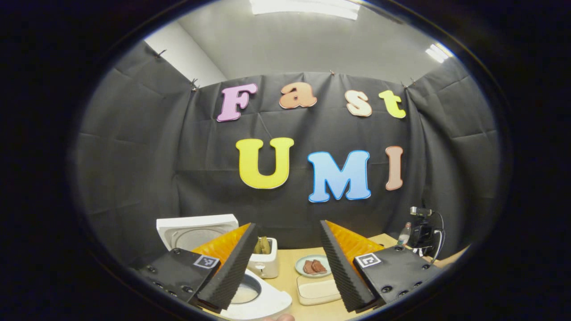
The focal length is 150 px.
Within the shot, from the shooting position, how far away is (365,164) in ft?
1.879

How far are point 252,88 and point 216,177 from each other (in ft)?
1.757

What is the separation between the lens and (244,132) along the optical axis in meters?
0.612

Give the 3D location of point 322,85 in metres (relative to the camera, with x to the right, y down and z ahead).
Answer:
(0.184, -0.451, 0.614)

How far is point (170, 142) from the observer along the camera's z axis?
55.3 cm

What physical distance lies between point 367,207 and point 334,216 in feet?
0.576

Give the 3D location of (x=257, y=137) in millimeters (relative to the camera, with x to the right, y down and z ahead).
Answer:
(-126, -124, 608)

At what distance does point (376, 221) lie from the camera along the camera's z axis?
573 millimetres

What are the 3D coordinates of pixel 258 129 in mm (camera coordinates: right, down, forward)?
(-124, -171, 611)

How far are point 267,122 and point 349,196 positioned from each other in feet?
1.713

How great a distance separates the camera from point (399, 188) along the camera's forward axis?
0.578 m

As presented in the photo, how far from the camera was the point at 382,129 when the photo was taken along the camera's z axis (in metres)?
0.589

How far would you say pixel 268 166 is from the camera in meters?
0.602

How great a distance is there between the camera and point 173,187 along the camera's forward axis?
568 mm

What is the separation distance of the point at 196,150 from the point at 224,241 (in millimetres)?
668

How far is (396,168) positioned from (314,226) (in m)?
0.536

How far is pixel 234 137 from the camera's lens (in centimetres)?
61.1

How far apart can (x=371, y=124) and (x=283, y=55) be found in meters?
1.380
